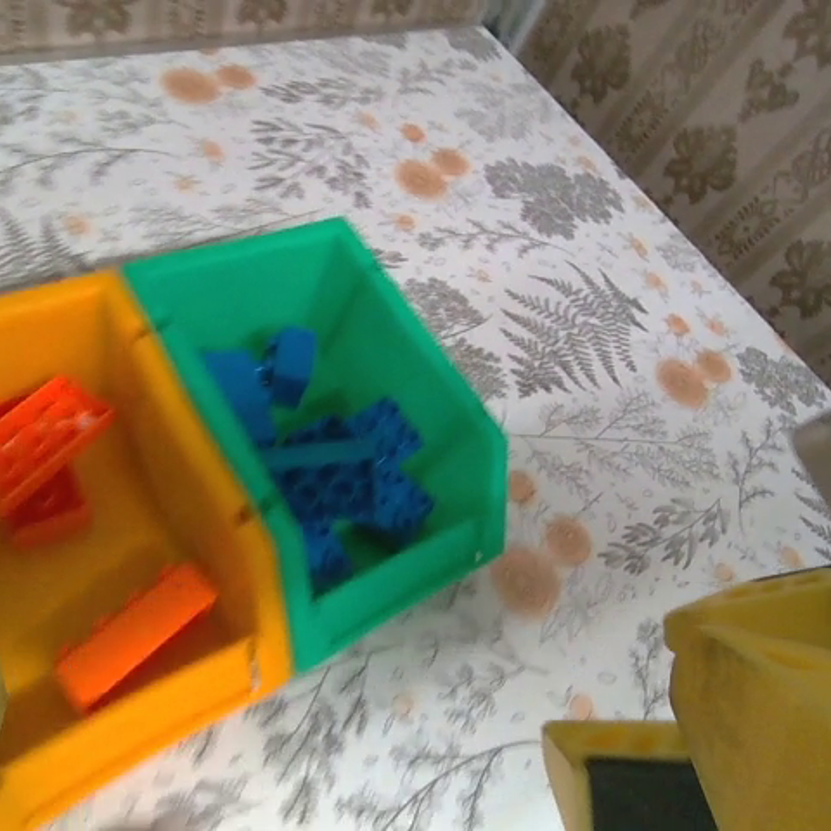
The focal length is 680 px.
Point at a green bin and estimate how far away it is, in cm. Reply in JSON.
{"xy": [225, 295], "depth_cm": 32.6}
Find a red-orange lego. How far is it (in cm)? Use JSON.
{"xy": [127, 639], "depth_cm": 25.2}
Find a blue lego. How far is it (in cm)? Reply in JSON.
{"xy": [234, 367], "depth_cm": 32.9}
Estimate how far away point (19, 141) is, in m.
0.413
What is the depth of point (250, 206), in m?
0.440
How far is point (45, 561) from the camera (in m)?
0.288
